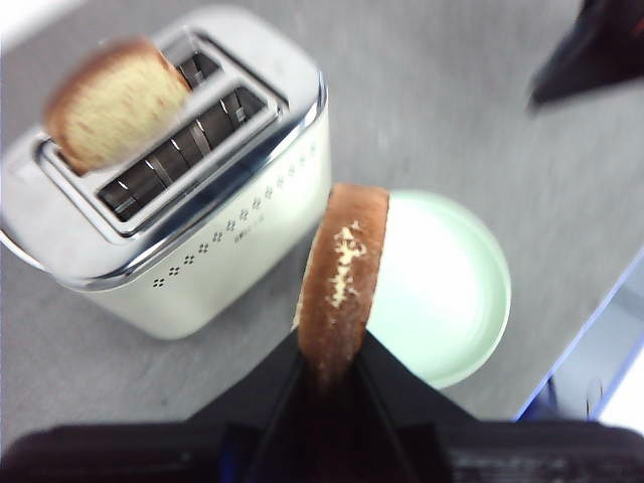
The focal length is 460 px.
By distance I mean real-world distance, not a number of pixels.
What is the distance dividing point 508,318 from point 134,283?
0.353m

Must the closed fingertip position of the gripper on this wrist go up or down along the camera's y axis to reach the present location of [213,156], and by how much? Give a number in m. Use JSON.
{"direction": "up", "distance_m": 0.090}

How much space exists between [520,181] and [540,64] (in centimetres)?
17.9

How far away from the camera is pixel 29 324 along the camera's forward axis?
48.2cm

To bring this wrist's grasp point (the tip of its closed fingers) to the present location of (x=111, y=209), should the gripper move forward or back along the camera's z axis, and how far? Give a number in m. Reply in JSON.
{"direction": "forward", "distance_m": 0.191}

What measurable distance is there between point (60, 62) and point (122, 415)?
47.8 centimetres

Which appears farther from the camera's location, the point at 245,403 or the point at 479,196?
the point at 479,196

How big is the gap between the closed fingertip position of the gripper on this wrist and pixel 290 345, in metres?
0.024

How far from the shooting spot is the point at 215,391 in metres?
0.447

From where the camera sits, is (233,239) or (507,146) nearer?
(233,239)

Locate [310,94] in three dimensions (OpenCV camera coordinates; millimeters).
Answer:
(-15, -115, 356)

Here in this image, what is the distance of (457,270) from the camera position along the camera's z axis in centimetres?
47.5

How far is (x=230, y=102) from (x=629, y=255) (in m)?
0.432

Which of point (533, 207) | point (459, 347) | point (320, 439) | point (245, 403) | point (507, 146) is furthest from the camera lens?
point (507, 146)

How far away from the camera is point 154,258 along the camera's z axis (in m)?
0.308

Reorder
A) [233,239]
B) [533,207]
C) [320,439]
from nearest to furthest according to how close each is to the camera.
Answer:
1. [320,439]
2. [233,239]
3. [533,207]

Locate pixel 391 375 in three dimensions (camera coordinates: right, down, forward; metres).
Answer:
(0.013, 0.028, 0.095)

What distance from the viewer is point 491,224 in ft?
1.655

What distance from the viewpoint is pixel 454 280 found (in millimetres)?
468

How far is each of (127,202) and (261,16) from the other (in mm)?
429

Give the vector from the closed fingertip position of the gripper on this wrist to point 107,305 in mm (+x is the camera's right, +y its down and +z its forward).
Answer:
(-156, 18, 190)

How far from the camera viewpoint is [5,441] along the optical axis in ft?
1.430

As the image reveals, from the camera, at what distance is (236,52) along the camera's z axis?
1.228 feet

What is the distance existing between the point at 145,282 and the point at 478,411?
0.317m

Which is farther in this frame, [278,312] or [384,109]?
[384,109]

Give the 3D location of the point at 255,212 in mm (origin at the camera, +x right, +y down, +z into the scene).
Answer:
(-58, -23, 355)

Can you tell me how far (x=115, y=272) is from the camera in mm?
302
